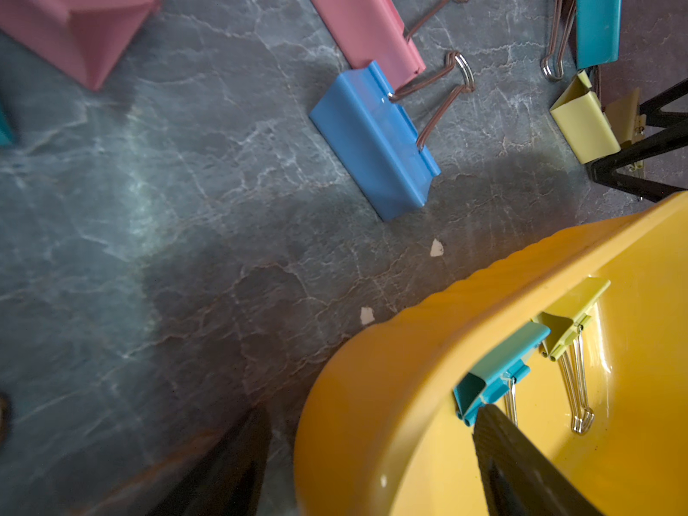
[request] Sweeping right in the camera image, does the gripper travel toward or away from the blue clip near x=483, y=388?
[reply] Toward.
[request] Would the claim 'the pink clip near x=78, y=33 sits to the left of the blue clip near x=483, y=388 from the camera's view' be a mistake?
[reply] No.
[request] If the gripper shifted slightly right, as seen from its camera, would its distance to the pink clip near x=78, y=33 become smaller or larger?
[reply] Larger.
